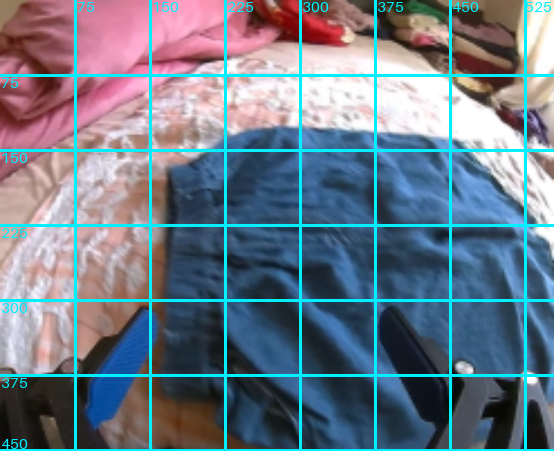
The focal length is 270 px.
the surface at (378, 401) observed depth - 5.6 inches.
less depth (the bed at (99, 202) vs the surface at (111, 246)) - The surface at (111, 246).
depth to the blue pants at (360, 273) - 7.9 inches.
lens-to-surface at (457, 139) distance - 16.2 inches.
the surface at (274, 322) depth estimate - 6.5 inches.
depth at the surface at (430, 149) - 13.3 inches.
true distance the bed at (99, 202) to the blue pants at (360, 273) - 10.6 inches.
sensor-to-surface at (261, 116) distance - 13.9 inches.
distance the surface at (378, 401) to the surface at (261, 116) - 13.8 inches.
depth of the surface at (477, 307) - 7.4 inches.
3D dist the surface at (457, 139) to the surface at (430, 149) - 5.9 inches.
